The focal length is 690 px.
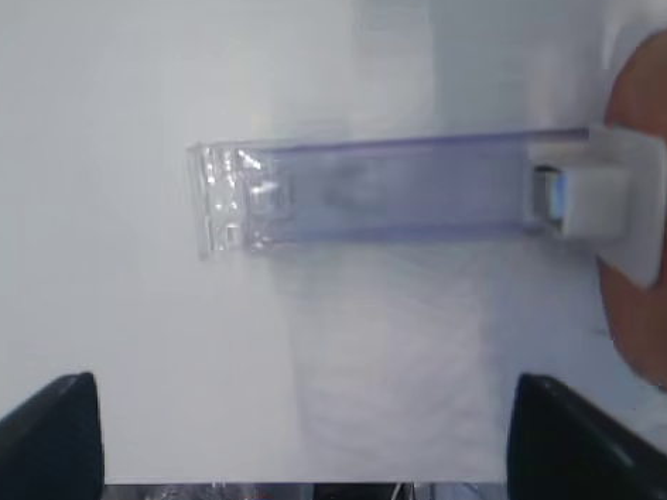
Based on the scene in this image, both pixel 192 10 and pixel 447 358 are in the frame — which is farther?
pixel 447 358

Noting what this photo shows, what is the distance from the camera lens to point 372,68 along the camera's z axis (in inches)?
8.73

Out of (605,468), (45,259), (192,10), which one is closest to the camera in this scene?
(605,468)

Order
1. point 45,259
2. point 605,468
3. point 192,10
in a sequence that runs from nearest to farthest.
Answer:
point 605,468 → point 192,10 → point 45,259

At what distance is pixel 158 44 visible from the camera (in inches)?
8.74

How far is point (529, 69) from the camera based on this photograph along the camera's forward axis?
8.67 inches

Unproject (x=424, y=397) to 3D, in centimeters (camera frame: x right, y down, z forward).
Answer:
(3.3, 5.3, 25.2)

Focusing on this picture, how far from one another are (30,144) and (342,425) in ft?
0.488

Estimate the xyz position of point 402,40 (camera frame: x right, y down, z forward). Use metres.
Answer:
(0.021, -0.066, 0.219)

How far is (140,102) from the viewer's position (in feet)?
0.745

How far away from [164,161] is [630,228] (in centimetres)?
14.4

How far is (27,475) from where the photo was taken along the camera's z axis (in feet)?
0.295

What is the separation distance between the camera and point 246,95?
22.5 centimetres

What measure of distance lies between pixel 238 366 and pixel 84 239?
71 mm

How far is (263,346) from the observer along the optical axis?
0.249 m

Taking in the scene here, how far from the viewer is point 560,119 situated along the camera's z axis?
8.81 inches

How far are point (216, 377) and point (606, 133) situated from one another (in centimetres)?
15.3

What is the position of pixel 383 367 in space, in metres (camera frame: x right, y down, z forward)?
(0.018, 0.042, 0.249)

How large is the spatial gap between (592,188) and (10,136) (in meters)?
0.185

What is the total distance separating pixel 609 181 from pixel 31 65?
182 mm

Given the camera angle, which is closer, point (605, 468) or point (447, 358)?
point (605, 468)

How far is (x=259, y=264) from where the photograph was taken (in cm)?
24.0

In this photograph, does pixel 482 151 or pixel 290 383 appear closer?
pixel 482 151
